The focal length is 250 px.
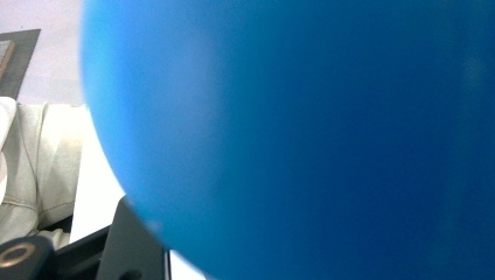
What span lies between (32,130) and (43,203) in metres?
0.099

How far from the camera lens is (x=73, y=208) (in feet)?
1.214

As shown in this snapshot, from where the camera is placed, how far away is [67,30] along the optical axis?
138.6cm

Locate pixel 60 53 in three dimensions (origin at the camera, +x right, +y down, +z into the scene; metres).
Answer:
(-0.953, -0.446, 1.293)

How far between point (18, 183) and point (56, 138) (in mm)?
72

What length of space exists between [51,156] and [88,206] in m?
0.227

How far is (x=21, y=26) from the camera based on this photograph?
4.670 ft

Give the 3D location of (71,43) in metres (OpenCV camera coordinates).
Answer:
(-0.924, -0.508, 1.329)

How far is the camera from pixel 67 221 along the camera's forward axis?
37.1cm

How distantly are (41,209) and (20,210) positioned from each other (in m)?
0.032

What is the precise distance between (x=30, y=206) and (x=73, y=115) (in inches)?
5.31

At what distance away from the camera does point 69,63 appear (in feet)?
4.095

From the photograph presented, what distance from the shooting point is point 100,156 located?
0.655 feet

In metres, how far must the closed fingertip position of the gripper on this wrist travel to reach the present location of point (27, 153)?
0.366

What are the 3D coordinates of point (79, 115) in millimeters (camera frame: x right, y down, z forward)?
(-251, -36, 377)

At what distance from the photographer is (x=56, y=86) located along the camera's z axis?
3.788ft

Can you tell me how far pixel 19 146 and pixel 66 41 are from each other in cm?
133.0

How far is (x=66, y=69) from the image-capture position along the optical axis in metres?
1.226

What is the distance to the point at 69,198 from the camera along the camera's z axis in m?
0.361
